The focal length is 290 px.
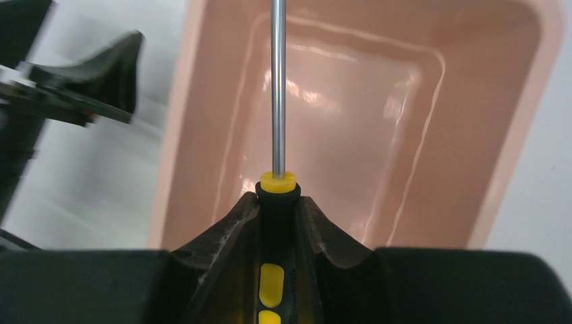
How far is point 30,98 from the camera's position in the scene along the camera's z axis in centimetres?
19.6

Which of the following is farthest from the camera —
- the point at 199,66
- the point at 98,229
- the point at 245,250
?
the point at 98,229

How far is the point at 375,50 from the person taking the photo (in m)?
0.286

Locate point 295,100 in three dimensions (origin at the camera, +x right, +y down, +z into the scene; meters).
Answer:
(0.012, -0.063, 0.304)

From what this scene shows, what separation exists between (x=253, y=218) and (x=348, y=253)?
0.039 metres

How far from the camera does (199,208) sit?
0.816ft

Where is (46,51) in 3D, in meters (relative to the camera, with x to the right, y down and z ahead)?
(-0.260, -0.120, 0.315)

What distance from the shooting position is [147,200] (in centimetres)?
33.8

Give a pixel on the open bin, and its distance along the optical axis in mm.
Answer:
(512, 135), 187 mm

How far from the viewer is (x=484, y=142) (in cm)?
20.8

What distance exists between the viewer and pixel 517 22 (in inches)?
7.27

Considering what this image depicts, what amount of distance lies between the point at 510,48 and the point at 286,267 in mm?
209

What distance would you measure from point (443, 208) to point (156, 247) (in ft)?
0.716

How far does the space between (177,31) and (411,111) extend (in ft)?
0.840

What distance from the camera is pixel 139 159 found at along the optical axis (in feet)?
1.088

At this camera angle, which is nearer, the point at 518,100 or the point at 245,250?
the point at 245,250

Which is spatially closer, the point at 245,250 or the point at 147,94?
the point at 245,250

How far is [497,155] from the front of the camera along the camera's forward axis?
194 millimetres
